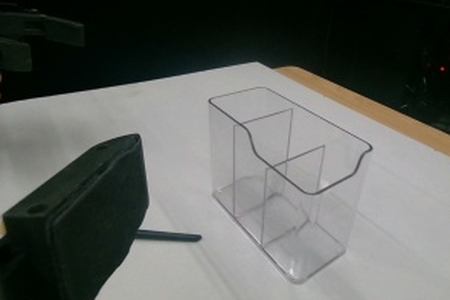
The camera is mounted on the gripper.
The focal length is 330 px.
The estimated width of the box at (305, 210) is 0.132 meters.
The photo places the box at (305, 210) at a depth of 0.208 meters.
